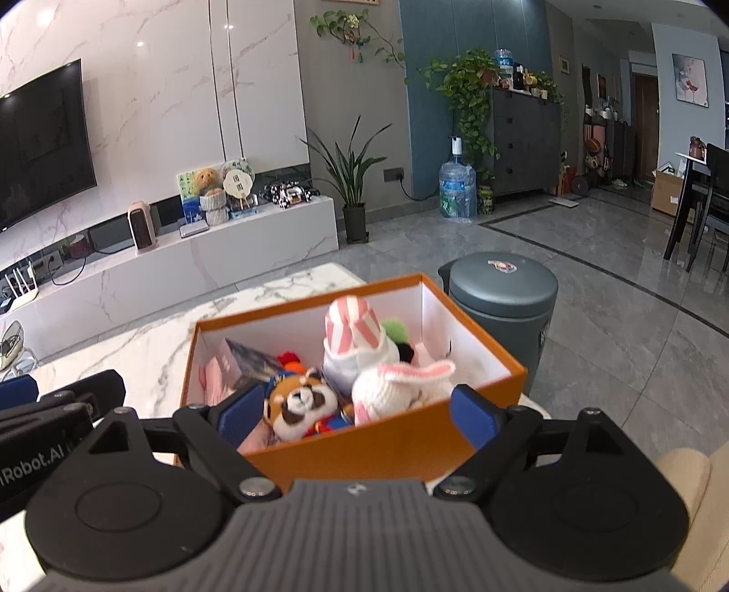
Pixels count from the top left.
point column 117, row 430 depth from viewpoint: 7.2 cm
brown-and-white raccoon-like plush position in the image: column 298, row 403
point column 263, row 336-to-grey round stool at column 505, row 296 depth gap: 20.2 cm
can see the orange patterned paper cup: No
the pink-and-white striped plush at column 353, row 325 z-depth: 32.5 cm
